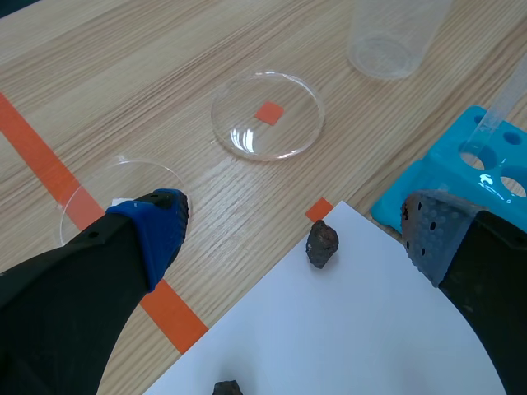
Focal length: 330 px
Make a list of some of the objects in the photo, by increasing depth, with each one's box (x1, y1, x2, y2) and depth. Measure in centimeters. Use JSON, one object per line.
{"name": "clear plastic tube", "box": [460, 54, 527, 167], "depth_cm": 13.2}
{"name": "blue tube rack", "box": [371, 106, 527, 233], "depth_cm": 15.6}
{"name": "white paper sheet", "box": [146, 202, 505, 395], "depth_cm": 18.8}
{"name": "orange tape strip", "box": [0, 93, 208, 353], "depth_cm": 19.2}
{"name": "dark brown rock", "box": [306, 220, 338, 268], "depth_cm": 19.2}
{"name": "orange tape strip", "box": [305, 198, 333, 222], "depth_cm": 22.4}
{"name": "clear petri dish", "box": [57, 159, 192, 246], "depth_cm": 23.8}
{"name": "clear plastic cup", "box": [347, 0, 452, 79], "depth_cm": 25.5}
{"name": "clear petri dish", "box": [211, 72, 325, 160], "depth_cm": 26.5}
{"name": "orange square", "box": [254, 101, 284, 126], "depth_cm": 26.7}

